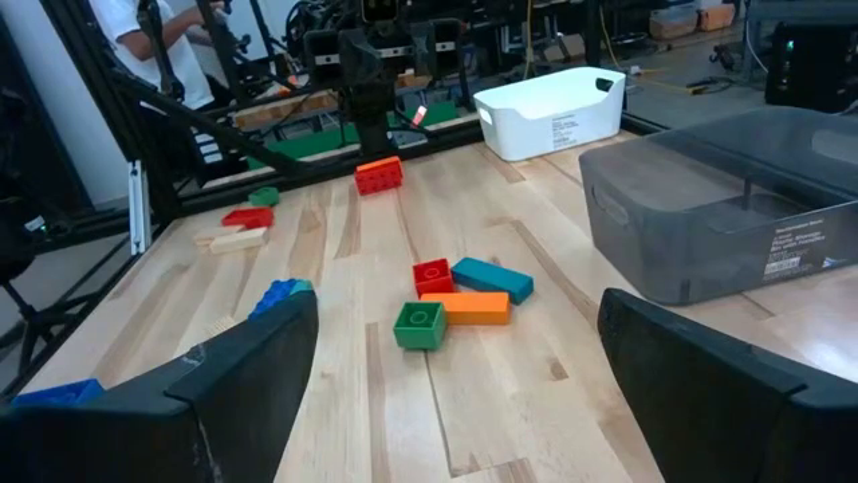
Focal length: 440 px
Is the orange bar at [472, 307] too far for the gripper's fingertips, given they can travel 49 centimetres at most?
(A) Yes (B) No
B
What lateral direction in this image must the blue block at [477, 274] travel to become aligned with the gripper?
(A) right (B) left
B
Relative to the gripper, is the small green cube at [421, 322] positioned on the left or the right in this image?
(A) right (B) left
B
